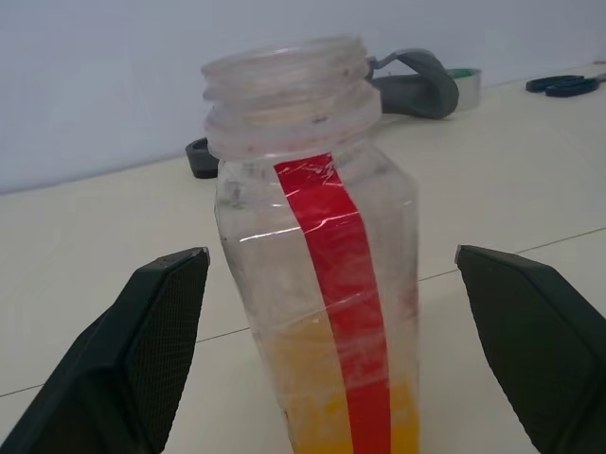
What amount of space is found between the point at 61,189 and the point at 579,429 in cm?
56.6

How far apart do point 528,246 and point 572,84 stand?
404 mm

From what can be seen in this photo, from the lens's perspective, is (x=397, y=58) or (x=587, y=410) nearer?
(x=587, y=410)

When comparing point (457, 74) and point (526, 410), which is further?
point (457, 74)

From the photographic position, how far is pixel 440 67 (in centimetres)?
45.3

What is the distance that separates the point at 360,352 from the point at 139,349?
0.05 metres

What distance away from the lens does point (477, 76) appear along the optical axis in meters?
0.51

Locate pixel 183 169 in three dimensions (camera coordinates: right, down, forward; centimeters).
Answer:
(-15.4, -7.6, 47.7)

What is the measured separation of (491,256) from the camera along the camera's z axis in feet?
0.28

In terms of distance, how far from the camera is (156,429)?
6.6 cm

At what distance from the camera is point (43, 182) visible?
0.50 meters

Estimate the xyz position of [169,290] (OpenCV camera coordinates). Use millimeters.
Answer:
(-26, 12, 72)

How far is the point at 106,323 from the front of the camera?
0.06 metres

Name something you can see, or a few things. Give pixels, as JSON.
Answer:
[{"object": "red label strip", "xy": [346, 322]}]

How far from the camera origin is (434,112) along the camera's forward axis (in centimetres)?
47.8

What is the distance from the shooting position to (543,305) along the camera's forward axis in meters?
0.07

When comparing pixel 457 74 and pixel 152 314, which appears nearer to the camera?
pixel 152 314
